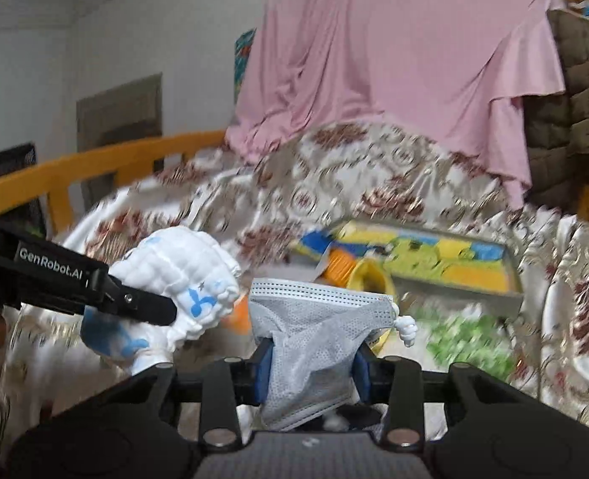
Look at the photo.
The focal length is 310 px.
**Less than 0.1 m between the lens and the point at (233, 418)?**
yes

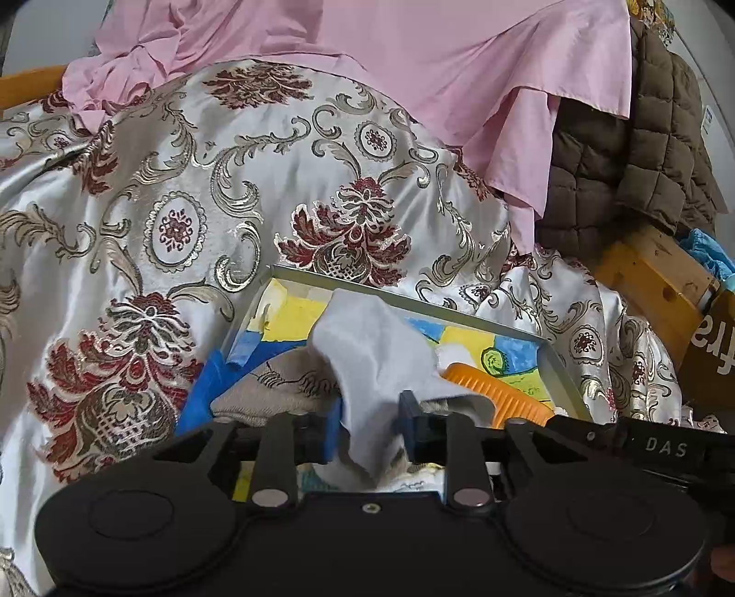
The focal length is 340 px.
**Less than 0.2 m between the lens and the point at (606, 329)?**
no

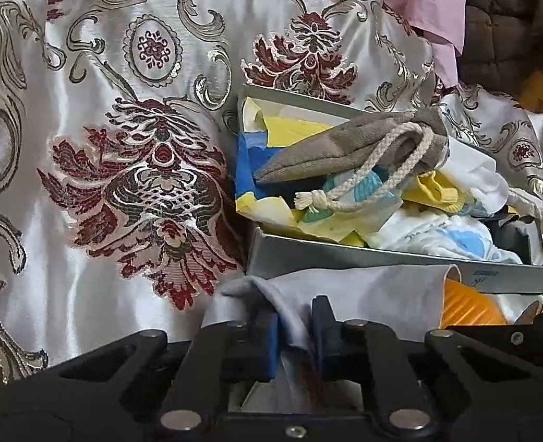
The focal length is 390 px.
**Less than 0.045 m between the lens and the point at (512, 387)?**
no

